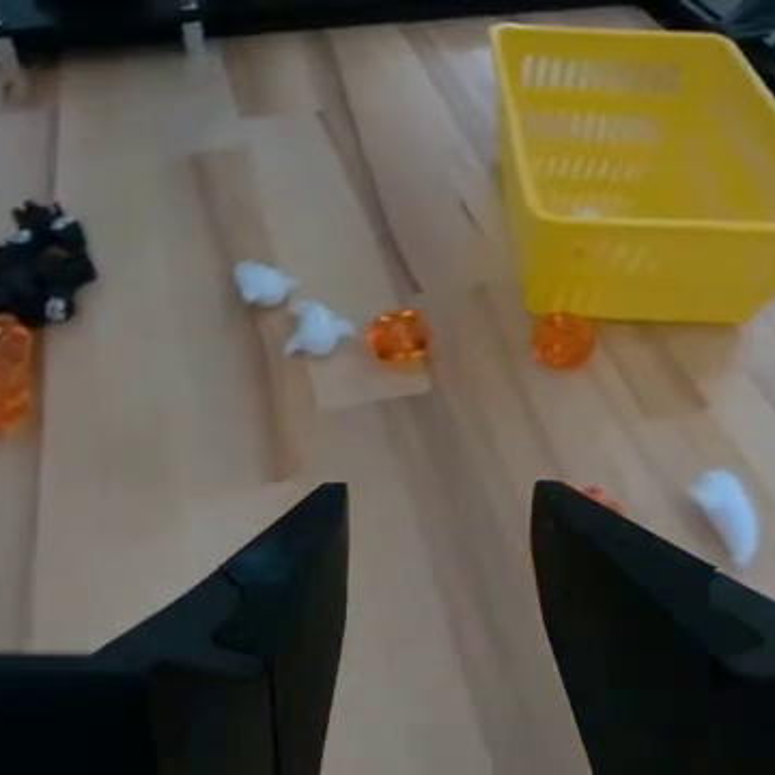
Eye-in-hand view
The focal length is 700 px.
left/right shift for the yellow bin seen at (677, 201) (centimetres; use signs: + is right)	13.3
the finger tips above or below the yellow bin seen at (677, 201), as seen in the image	below
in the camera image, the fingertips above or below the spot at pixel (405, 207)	below
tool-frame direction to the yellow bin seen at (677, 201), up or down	up
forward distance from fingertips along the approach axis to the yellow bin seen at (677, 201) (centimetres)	24.4
